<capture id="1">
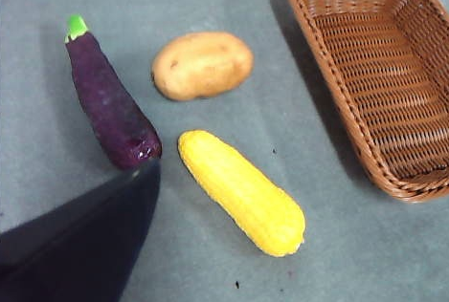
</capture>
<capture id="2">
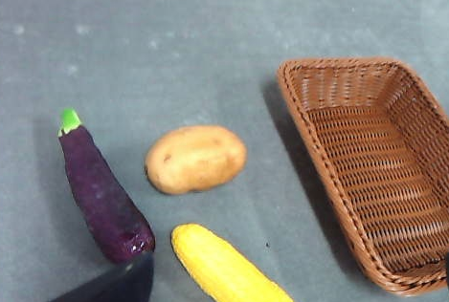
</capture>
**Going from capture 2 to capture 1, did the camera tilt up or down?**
Down

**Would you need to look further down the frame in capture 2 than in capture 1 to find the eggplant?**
Yes

